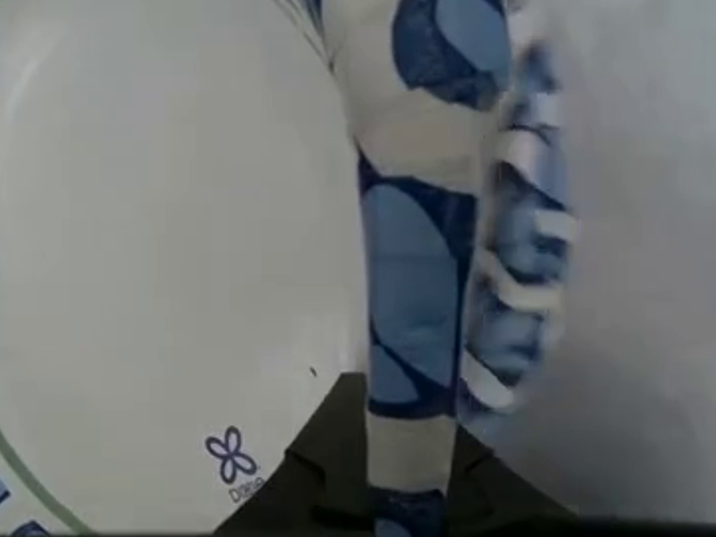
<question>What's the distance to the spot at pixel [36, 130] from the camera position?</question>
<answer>169 mm.</answer>
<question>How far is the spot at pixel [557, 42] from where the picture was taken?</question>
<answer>192 mm.</answer>
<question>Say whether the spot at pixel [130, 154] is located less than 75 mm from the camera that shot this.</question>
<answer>No.</answer>
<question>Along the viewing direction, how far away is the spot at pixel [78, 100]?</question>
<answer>166 mm.</answer>
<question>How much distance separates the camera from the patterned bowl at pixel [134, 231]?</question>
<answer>170 mm.</answer>
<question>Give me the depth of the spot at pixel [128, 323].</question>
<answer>172 mm.</answer>
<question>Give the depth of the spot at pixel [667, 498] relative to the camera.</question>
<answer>225 mm.</answer>
